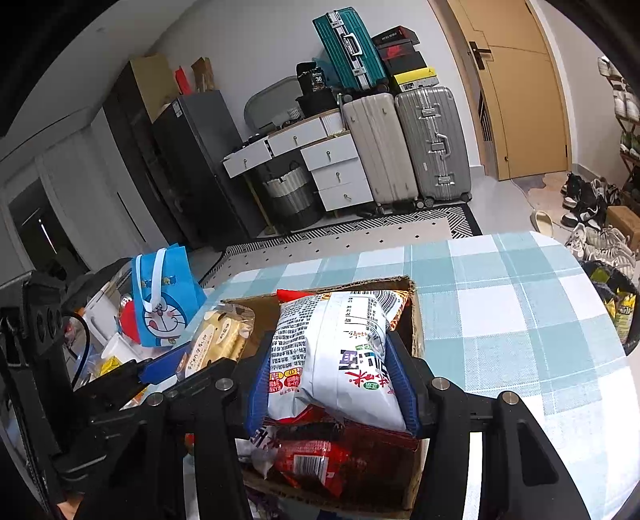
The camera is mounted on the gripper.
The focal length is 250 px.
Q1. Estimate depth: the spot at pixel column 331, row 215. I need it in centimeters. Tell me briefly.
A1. Along the camera's viewing axis, the spot at pixel column 331, row 215 is 206.1 cm out.

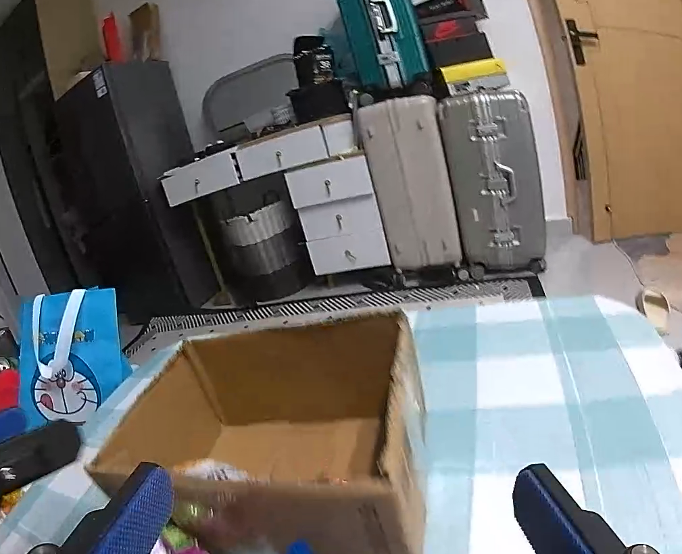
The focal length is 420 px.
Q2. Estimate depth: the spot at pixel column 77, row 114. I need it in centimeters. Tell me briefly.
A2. Along the camera's viewing axis, the spot at pixel column 77, row 114 is 195.2 cm out.

